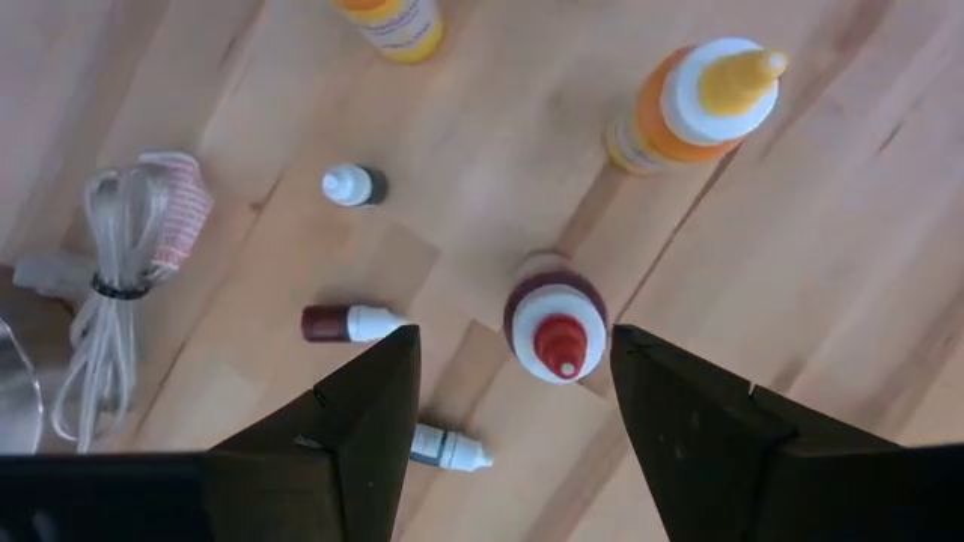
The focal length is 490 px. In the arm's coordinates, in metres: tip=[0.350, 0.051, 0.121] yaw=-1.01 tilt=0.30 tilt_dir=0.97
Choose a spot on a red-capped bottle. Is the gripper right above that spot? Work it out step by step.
Red-capped bottle: at (556, 325)
Going straight down, the gripper lands at: (529, 321)
Offset right in the picture: about 0.007 m
Offset up in the picture: about 0.000 m
Picture right, in the arm's axes = (cos(yaw), sin(yaw)) = (cos(-1.01), sin(-1.01)) = (0.532, -0.847)
Picture up, in the arm's axes = (-sin(yaw), cos(yaw)) = (0.847, 0.532)
Move = offset right * picture right + offset up * picture up = 0.007 * (0.532, -0.847) + 0.000 * (0.847, 0.532) = (0.004, -0.006) m
Target = tip + move = (0.350, 0.051) + (0.004, -0.006) = (0.354, 0.045) m
Distance to move = sqrt(0.004^2 + (-0.006)^2) = 0.007 m
Lined up (within 0.02 m)? 0.007 < 0.02, so yes
